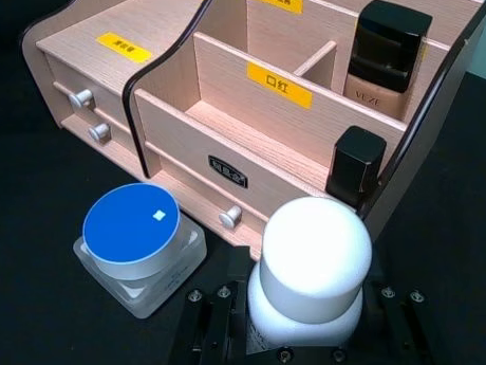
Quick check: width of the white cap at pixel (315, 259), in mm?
32 mm
